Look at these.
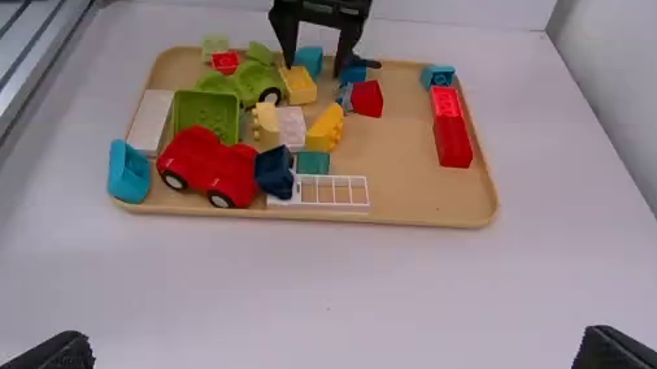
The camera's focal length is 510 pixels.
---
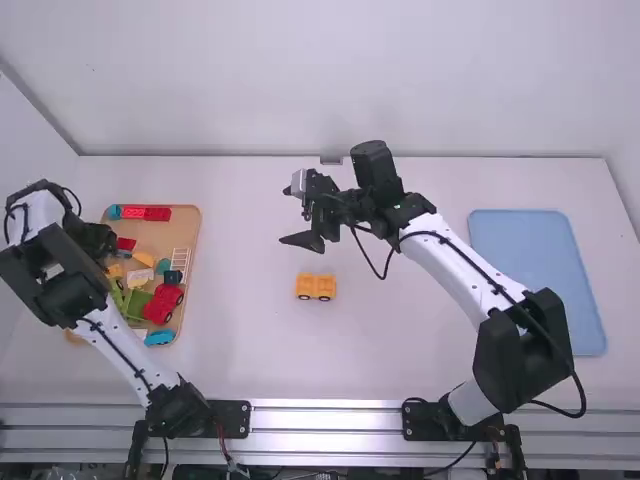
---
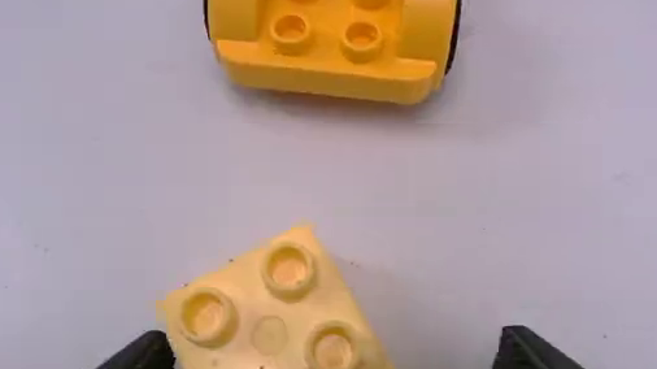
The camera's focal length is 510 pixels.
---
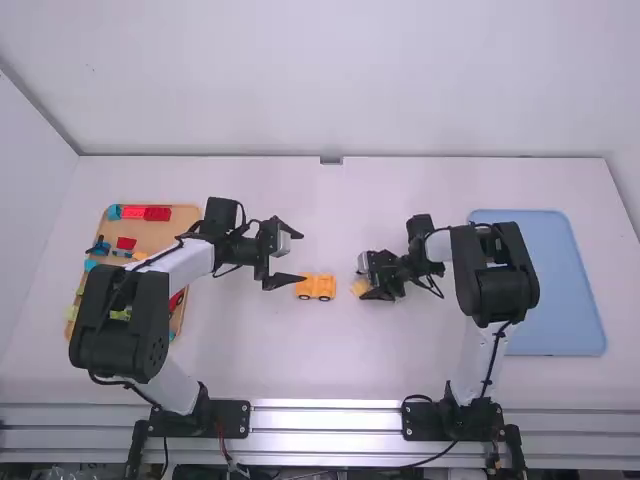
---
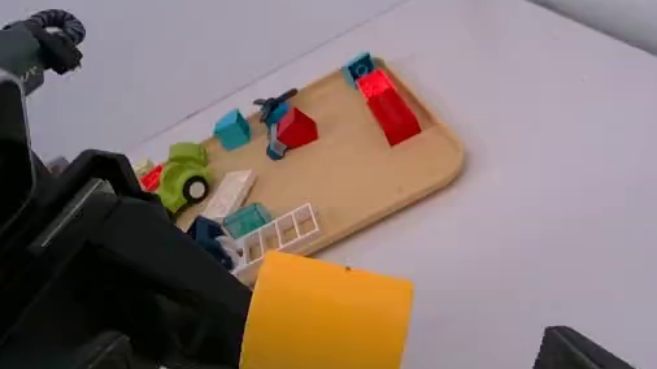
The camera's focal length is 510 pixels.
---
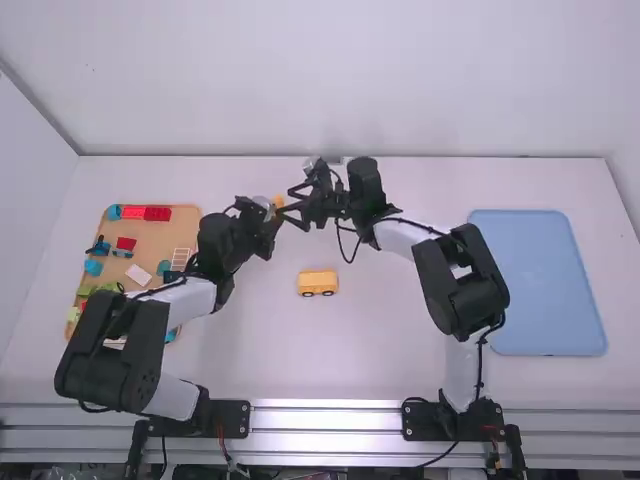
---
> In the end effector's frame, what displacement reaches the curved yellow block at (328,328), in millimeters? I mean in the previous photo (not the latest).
Left: 2 mm; up: 1 mm; forward: 7 mm.
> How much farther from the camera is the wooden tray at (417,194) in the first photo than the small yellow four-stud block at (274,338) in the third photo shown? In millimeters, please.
427 mm.
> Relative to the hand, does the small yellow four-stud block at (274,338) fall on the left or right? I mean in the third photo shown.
Left.
